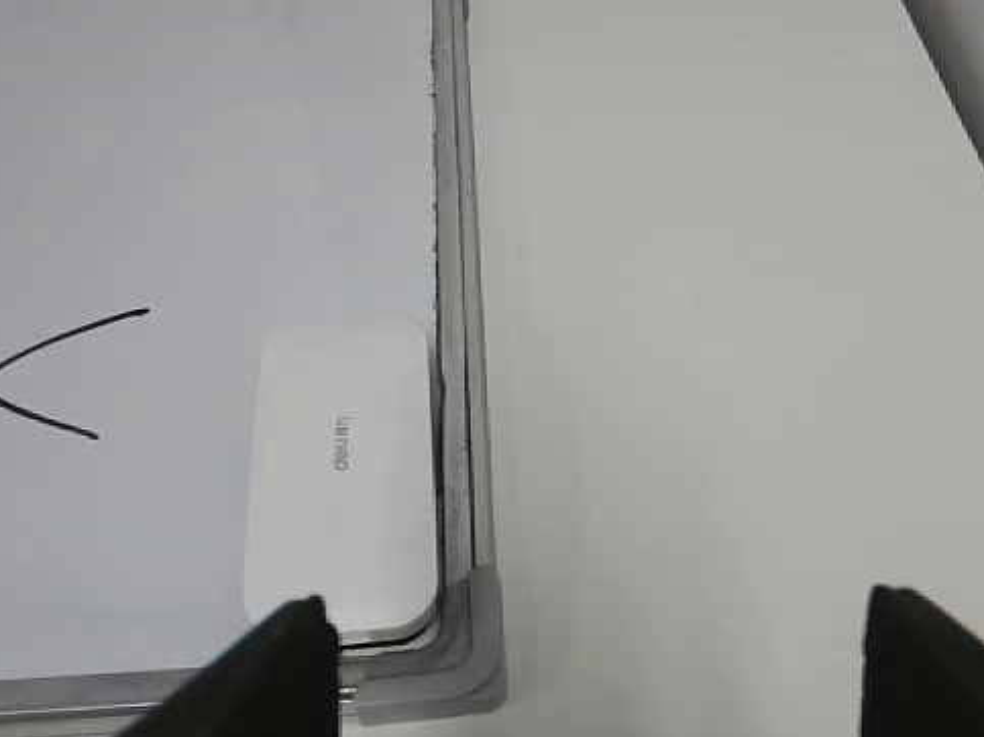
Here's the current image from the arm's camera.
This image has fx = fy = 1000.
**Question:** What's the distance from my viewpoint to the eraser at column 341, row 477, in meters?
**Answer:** 0.334 m

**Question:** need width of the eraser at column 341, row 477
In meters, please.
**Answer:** 0.060 m

